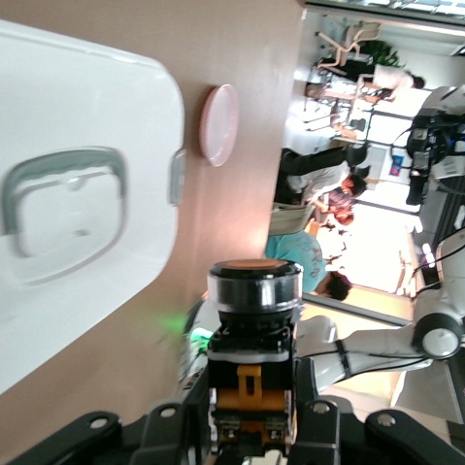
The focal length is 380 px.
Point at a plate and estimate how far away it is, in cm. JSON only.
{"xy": [219, 114], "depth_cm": 83.5}
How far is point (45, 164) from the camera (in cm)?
24.3
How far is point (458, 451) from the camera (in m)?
0.093
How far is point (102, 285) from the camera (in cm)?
33.3
